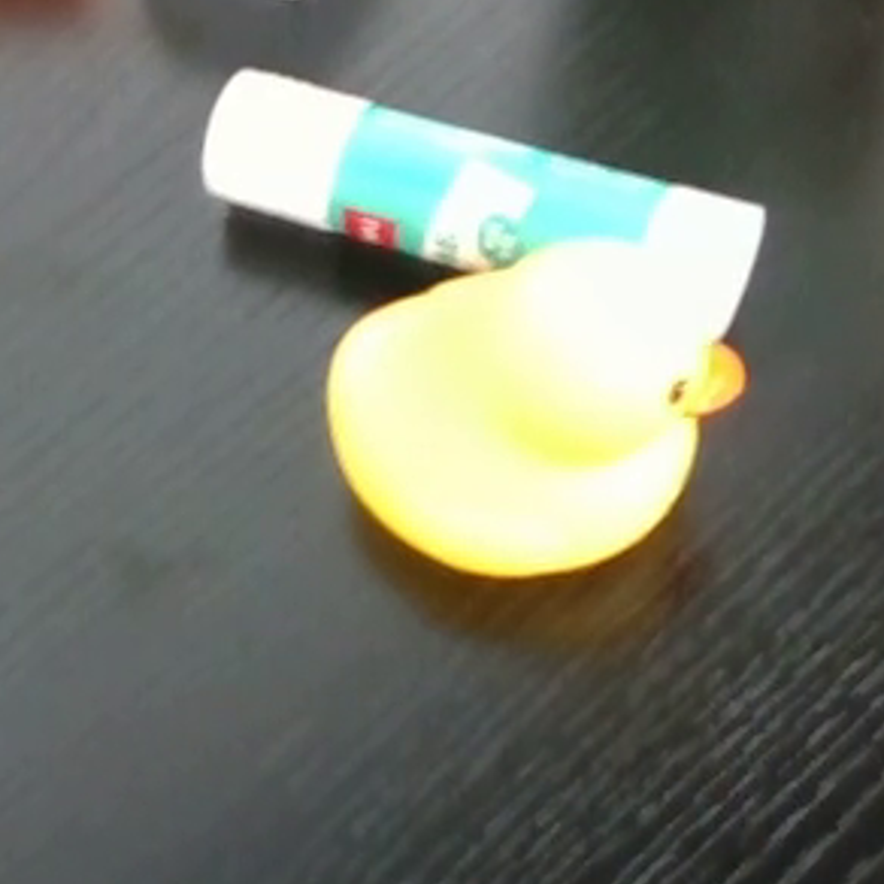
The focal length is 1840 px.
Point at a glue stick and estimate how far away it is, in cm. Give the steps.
Pixel: (307, 155)
Endpoints: (211, 129), (749, 275)
Apparent size = √((749 - 211)² + (275 - 129)²) = 557 px
Actual size ≈ 8.0 cm
Depth = focal length · actual size / apparent size = 1840 · 8.0 / 557 = 26.4 cm
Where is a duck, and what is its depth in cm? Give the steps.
Pixel: (516, 413)
Endpoints: (347, 480), (734, 351)
Apparent size = √((734 - 347)² + (480 - 351)²) = 408 px
Actual size ≈ 5.2 cm
Depth = focal length · actual size / apparent size = 1840 · 5.2 / 408 = 23.5 cm
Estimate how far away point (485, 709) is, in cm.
24.2
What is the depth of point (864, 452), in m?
0.25
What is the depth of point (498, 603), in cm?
24.9
